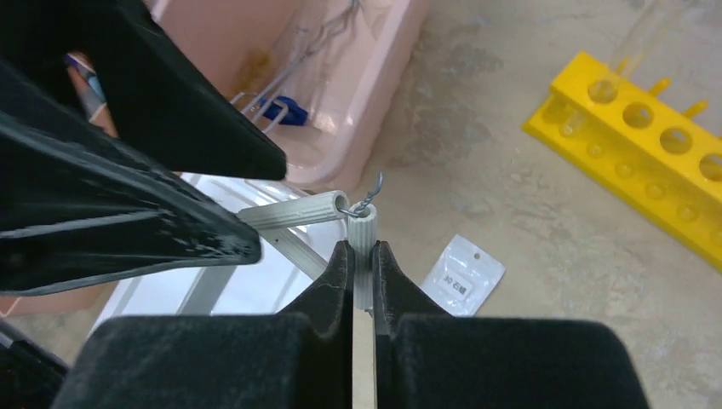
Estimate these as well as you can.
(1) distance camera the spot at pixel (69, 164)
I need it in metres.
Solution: 0.100 metres
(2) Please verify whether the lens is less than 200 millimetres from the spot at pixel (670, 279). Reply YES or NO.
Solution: NO
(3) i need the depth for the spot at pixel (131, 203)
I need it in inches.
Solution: 4.4 inches
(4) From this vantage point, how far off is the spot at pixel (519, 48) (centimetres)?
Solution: 40.2 centimetres
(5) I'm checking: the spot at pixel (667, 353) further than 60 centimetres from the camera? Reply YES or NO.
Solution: NO
